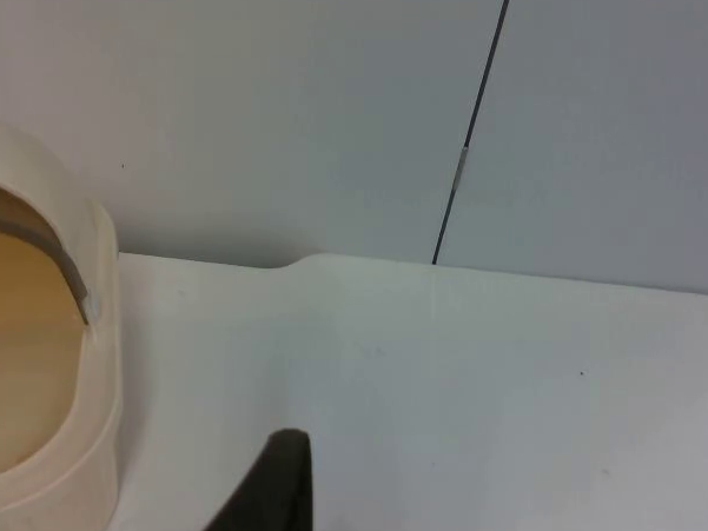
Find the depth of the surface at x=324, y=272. Roughly 68.9 cm from the viewpoint.
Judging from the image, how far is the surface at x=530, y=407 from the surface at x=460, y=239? It's about 17.0 cm.
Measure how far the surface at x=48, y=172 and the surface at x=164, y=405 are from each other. 22.4 cm
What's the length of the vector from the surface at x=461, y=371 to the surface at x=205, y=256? Somewhere around 27.6 cm.
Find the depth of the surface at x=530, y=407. 60.2 cm, roughly.
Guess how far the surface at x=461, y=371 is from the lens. 62.2 cm or so.
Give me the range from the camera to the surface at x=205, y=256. 71.1 cm from the camera.
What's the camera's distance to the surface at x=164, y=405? I'd say 56.9 cm.
